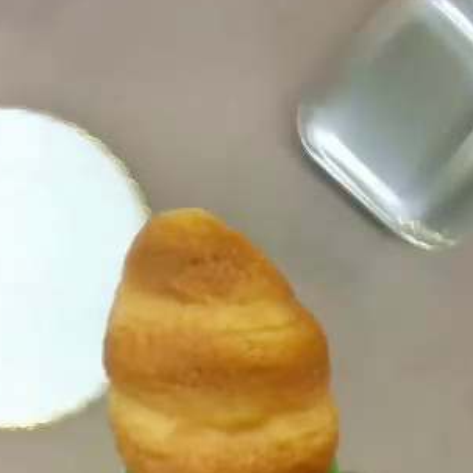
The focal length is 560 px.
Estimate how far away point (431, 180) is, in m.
0.377
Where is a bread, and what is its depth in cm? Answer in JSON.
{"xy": [217, 361], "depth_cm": 10.0}
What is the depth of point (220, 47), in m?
0.354
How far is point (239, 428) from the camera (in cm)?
10.1
